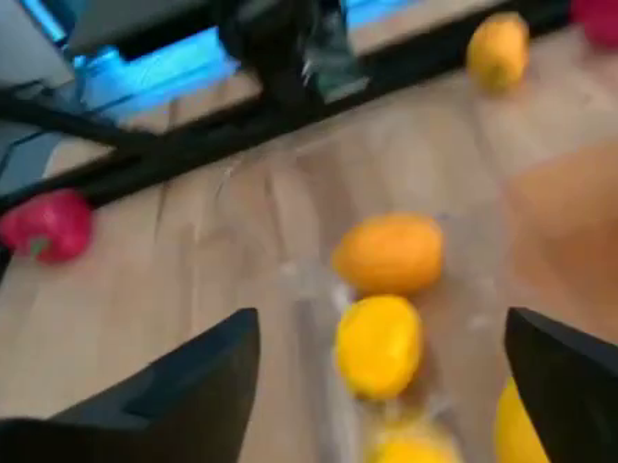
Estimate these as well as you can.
the yellow lemon at <378, 326> depth value ... 10 in
the yellow lemon at <378, 326> width across ... 2 in
measured distance the yellow lemon at <378, 326> to the orange fruit at <388, 251> ... 2 in
the red pepper at <43, 229> camera distance ... 17 in
